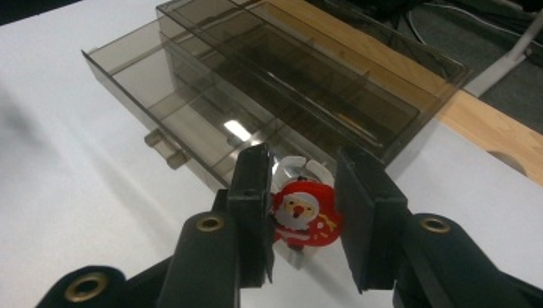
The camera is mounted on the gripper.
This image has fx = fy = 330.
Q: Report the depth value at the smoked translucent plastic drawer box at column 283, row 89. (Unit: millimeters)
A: 224 millimeters
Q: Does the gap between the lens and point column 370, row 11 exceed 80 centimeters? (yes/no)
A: yes
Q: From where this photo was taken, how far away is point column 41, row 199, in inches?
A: 11.1 inches
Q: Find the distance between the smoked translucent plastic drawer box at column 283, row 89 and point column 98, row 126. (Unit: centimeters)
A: 21.3 centimeters
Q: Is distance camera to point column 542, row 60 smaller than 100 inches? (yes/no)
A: yes
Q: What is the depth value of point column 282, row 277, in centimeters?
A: 25.0 centimeters
